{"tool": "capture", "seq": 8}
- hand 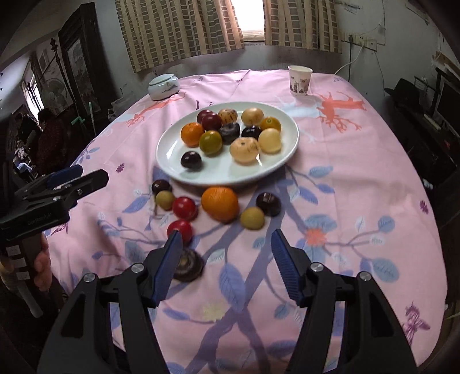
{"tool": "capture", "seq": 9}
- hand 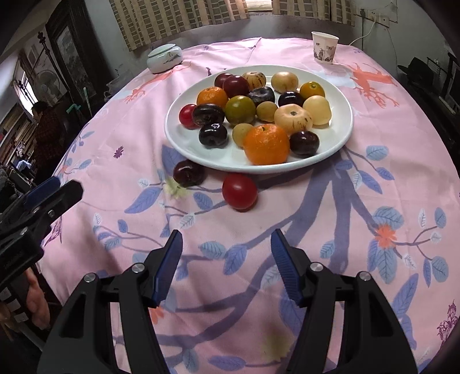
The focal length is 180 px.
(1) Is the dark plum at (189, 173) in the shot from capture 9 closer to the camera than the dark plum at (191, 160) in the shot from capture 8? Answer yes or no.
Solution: yes
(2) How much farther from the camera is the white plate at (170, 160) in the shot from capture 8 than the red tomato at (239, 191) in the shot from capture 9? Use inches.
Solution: 5.9 inches
